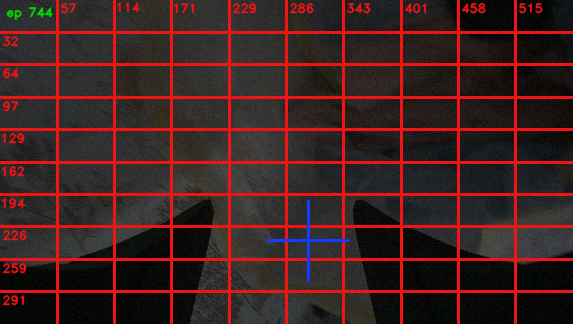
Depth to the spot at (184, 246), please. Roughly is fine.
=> approx. 109 mm
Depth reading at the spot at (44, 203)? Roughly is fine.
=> approx. 153 mm
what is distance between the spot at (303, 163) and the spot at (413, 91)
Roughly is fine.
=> approx. 122 mm
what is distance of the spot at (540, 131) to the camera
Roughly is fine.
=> approx. 197 mm
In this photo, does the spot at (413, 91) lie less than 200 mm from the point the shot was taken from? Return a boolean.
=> false
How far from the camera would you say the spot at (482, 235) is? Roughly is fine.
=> approx. 155 mm
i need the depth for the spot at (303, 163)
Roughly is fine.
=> approx. 299 mm
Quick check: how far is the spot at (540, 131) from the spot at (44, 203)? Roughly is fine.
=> approx. 310 mm
